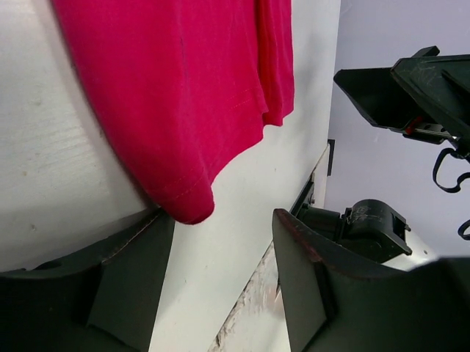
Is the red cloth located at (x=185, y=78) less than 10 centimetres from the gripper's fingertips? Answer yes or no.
yes
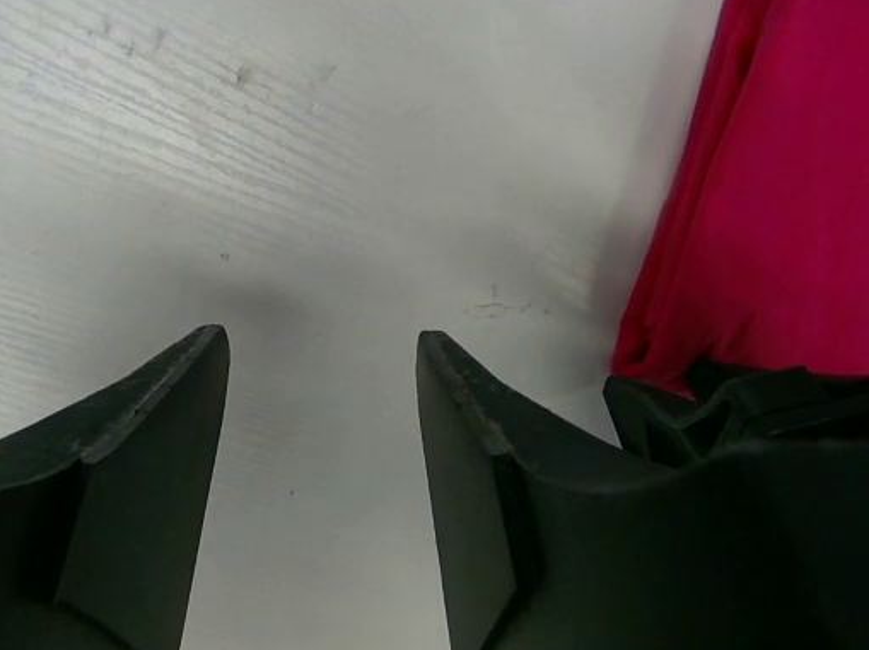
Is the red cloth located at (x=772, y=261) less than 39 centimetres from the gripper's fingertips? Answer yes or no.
yes
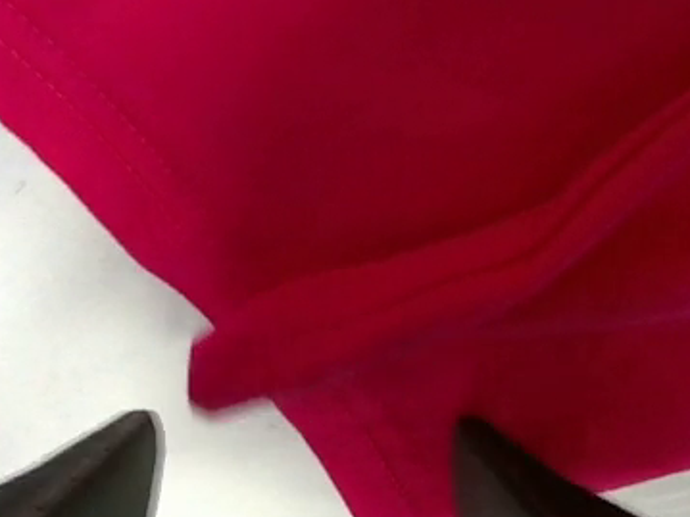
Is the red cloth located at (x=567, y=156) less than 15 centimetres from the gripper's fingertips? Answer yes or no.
yes
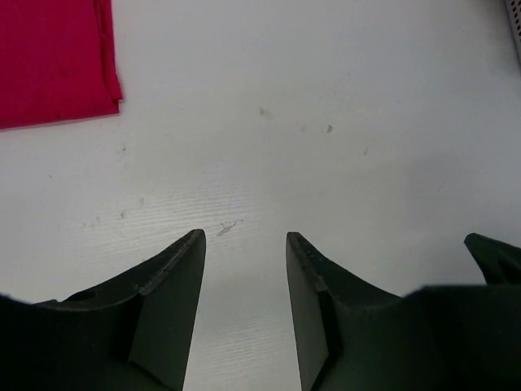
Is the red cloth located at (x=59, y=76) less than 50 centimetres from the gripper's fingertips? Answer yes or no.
yes
